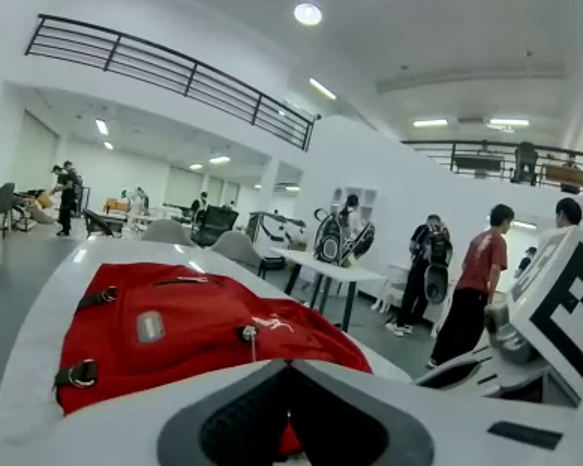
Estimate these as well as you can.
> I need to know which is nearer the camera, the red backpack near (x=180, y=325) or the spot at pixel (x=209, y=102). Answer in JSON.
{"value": "red backpack near (x=180, y=325)"}
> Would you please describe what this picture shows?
A red backpack lies on a white table in front of a dark gripper, in a bright, white-walled room with chairs, tables, equipment and several people in the background.
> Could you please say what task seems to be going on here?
The gripper seems to be reaching toward a red backpack on a table, perhaps to handle it.
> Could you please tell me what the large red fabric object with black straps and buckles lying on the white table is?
A red backpack
